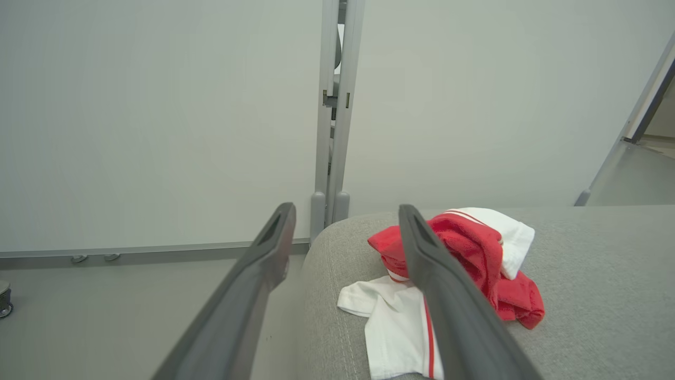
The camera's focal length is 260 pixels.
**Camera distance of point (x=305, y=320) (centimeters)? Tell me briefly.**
The distance from the camera to point (x=305, y=320) is 32.3 centimeters.

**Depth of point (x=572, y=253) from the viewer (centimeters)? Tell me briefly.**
From the viewpoint of this photo, point (x=572, y=253) is 33.4 centimeters away.

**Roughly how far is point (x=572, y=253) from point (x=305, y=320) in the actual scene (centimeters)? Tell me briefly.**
The estimated distance from point (x=305, y=320) to point (x=572, y=253) is 36.1 centimeters.

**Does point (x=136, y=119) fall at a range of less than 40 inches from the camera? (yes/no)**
Yes.

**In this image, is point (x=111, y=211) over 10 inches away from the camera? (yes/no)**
Yes.

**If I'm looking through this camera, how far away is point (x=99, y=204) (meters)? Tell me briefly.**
Looking through the camera, point (x=99, y=204) is about 0.578 meters away.

